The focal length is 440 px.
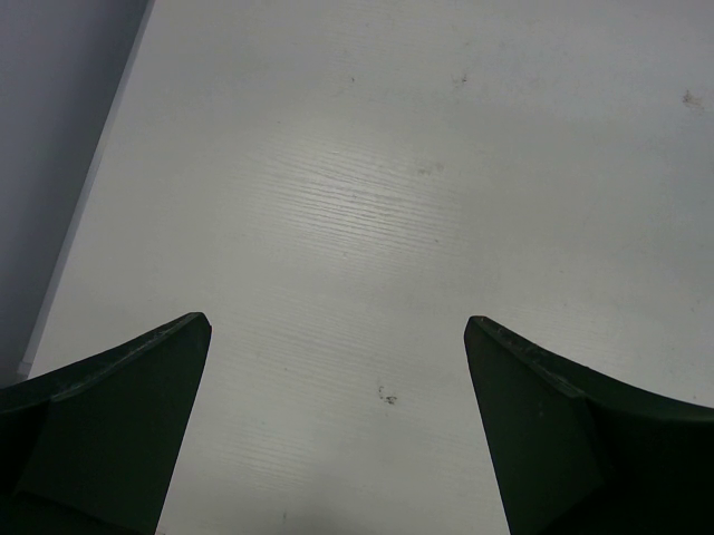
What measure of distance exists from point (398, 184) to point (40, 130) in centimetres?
30.2

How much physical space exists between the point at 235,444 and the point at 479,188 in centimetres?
27.7

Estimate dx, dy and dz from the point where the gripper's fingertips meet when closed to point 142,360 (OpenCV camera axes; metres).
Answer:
(-0.045, 0.004, -0.046)

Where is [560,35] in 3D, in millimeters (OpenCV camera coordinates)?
(179, -207, 371)

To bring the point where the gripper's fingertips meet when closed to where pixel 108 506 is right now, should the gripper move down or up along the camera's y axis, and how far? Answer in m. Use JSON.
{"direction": "down", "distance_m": 0.031}

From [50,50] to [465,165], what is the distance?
353 millimetres

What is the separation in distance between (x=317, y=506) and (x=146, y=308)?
0.663ft

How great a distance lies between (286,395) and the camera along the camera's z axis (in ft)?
1.09

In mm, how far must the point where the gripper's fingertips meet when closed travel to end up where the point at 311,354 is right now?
195

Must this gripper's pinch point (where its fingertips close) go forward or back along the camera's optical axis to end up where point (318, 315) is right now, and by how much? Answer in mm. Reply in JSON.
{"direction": "forward", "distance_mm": 192}

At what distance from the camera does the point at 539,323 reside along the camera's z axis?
0.34 m

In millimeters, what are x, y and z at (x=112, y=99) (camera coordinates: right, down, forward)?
(-221, -161, 396)

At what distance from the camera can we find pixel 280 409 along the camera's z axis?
0.33 m

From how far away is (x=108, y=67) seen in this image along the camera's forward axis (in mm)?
395

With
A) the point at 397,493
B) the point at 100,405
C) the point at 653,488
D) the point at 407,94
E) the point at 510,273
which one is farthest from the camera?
the point at 407,94

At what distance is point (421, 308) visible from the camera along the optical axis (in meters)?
0.34

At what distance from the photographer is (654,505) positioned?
0.201ft

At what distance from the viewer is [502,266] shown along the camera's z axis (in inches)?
13.54

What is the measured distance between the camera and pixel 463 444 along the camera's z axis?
12.83 inches

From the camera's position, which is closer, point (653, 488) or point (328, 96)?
point (653, 488)

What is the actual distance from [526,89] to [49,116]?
0.40 meters

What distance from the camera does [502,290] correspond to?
341 millimetres

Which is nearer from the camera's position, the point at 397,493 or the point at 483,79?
the point at 397,493

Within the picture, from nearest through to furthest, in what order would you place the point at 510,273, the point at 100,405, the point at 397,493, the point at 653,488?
the point at 653,488 < the point at 100,405 < the point at 397,493 < the point at 510,273

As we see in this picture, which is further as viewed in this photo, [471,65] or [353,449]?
[471,65]

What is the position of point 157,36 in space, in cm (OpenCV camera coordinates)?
(-17.1, -21.0, 37.8)

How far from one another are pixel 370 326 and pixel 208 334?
0.645 ft
